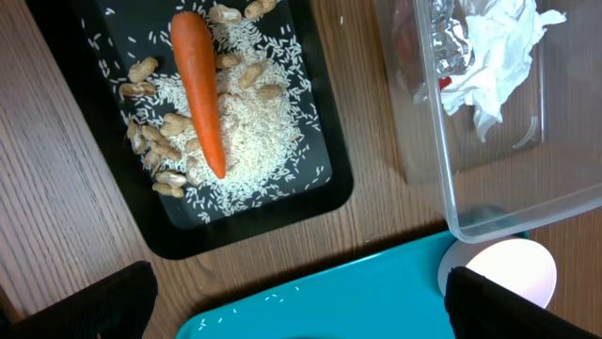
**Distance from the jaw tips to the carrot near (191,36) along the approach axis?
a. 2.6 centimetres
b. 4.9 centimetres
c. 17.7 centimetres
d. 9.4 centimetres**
c. 17.7 centimetres

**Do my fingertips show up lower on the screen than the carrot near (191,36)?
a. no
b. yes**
b. yes

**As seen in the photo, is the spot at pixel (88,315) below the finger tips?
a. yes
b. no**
a. yes

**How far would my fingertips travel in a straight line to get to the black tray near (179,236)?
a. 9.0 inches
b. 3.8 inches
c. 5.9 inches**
a. 9.0 inches

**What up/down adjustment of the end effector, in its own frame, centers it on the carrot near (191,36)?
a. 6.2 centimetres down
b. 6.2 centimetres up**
b. 6.2 centimetres up

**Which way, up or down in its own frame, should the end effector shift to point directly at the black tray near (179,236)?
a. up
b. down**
b. down

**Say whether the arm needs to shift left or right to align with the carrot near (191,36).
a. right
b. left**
b. left

